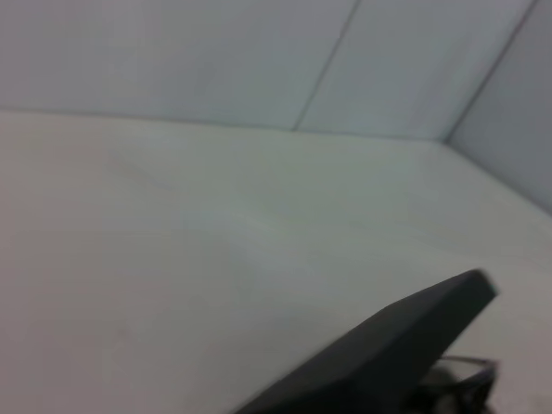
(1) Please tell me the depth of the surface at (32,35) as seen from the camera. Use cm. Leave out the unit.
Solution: 35.5
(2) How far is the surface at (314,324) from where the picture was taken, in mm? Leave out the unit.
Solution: 334
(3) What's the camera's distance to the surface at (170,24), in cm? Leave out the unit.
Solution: 41.8
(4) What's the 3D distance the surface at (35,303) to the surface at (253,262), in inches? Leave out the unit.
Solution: 5.6
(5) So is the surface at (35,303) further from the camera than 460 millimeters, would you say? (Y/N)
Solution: N
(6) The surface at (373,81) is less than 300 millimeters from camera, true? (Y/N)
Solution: N
